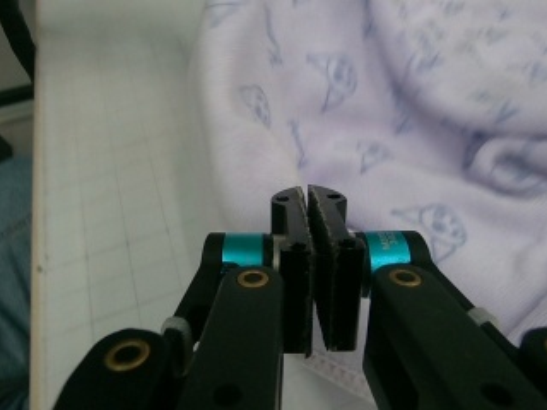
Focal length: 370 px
Tell me the distance between the camera and the spot at <94, 81>. (in millimeters) Use a full sentence.
=> The estimated depth of the spot at <94, 81> from the camera is 299 millimetres.
Does the spot at <17, 94> sit beyond the 2400 millimetres mark from the camera? Yes or no?
=> No
Tell me the distance from the viewpoint to the spot at <185, 181>. (in millimeters) Use a full sentence.
=> The distance from the camera to the spot at <185, 181> comes out to 233 millimetres.
